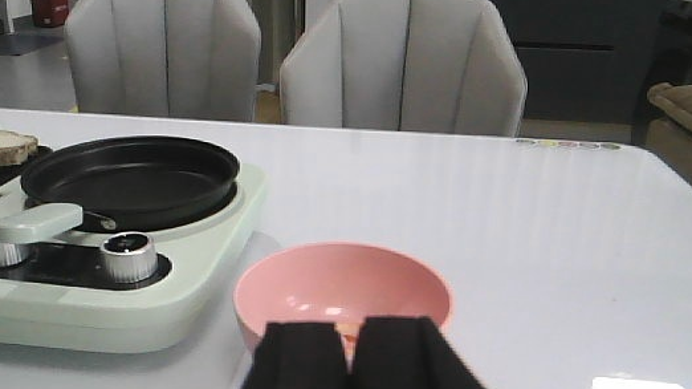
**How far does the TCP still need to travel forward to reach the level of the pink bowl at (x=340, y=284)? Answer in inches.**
11.5

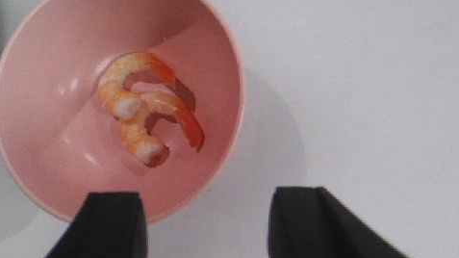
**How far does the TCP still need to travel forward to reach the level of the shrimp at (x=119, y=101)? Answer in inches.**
6.2

